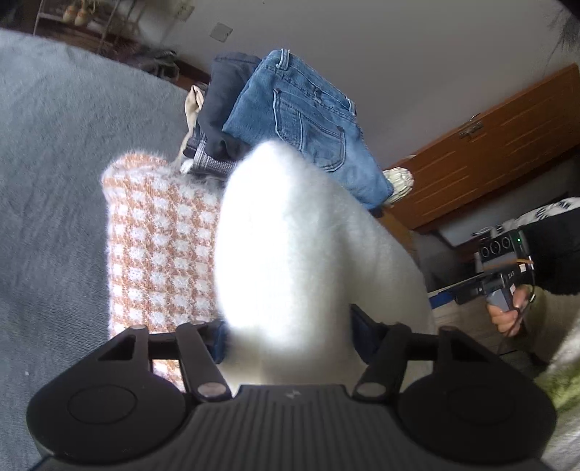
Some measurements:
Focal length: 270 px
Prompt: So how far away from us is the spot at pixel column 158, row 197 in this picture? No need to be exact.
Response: approximately 13 cm

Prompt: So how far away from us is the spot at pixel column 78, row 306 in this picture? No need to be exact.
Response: approximately 17 cm

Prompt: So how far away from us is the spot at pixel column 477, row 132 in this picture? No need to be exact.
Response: approximately 120 cm

